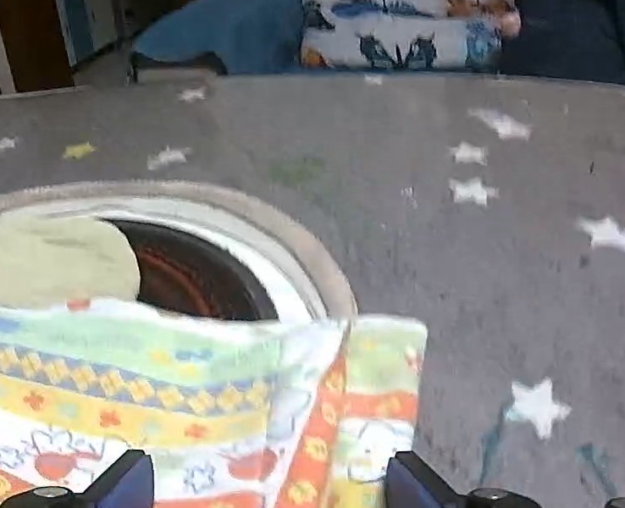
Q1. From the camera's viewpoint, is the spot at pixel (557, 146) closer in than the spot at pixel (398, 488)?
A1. No

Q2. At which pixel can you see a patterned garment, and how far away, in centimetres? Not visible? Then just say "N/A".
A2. (66, 394), 19.0 cm

